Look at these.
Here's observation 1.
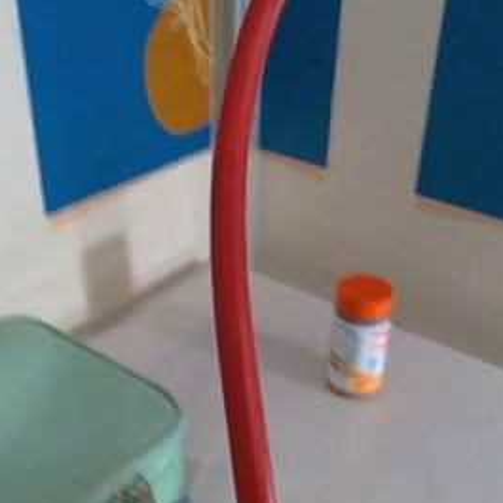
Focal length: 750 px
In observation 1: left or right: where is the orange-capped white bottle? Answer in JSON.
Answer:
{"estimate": "right"}
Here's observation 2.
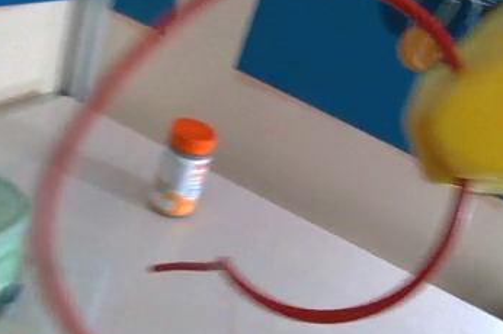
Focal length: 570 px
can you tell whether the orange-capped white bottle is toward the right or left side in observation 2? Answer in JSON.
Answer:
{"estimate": "left"}
